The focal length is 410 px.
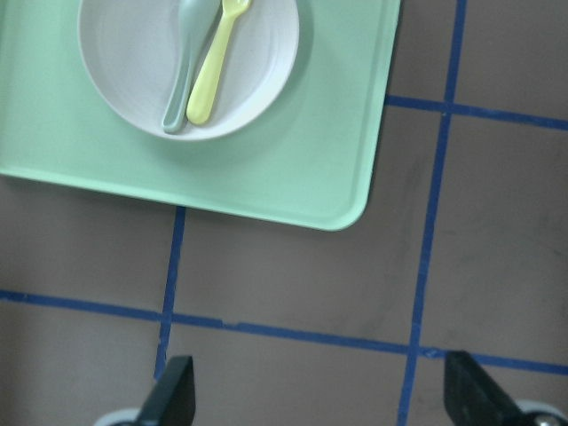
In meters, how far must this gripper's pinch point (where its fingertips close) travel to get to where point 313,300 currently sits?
0.245

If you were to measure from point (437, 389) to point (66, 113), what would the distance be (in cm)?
45.2

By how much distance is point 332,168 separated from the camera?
0.399 metres

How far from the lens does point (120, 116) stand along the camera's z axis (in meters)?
0.398

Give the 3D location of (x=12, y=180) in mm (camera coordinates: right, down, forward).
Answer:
(-264, -33, 398)

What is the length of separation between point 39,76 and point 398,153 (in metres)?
0.355

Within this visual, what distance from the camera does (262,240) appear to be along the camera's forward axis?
0.401m

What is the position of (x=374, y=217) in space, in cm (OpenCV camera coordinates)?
(8.7, 0.3, 40.2)

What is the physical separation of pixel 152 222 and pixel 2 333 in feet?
0.604

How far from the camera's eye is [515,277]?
0.405 metres

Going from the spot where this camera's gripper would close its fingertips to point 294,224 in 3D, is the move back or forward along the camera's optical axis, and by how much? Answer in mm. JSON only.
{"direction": "forward", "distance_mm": 239}

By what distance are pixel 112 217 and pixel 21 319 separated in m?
0.135

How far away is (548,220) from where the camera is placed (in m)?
0.403

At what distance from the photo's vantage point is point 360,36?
0.398 m

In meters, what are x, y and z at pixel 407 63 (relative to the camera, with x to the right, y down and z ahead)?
(0.119, -0.147, 0.400)

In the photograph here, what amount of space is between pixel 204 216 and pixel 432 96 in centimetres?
25.1

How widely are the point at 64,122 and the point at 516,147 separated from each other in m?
0.440

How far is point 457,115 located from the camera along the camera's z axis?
15.76 inches

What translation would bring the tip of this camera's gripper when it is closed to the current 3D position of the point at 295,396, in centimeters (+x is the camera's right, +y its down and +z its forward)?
(-0.2, 12.1, 24.5)

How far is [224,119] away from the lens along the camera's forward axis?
39.4 centimetres

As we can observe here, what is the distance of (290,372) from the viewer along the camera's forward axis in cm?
40.5

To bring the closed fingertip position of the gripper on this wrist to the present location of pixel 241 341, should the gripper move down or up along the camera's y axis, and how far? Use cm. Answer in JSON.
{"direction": "down", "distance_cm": 6.6}
